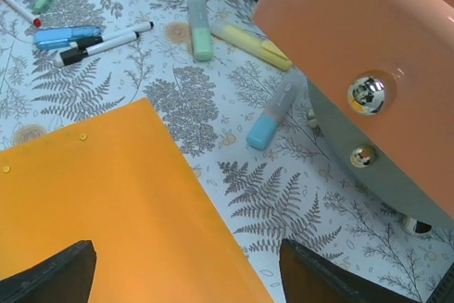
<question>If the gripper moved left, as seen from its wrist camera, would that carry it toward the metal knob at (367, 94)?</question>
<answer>No.</answer>
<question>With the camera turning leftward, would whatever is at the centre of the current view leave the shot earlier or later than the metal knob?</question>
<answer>Later.</answer>
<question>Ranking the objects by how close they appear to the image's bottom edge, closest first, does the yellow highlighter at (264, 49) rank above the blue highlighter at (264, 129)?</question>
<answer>No.</answer>
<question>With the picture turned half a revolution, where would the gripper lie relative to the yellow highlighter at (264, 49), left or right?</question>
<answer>Right.</answer>
